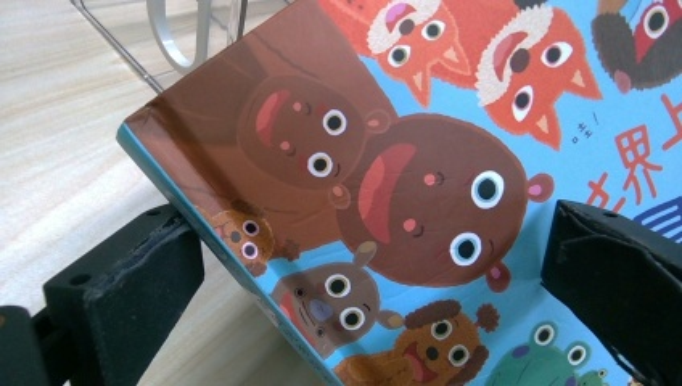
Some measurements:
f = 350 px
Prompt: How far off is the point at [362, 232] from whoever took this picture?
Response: 0.080 m.

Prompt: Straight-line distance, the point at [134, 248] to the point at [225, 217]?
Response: Around 0.018 m, point to point.

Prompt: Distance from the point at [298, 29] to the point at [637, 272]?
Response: Roughly 0.079 m in a straight line.

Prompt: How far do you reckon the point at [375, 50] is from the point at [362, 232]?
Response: roughly 0.040 m

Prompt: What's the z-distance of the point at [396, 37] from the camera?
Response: Its depth is about 0.075 m.

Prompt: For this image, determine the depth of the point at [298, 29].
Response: 0.073 m, roughly.

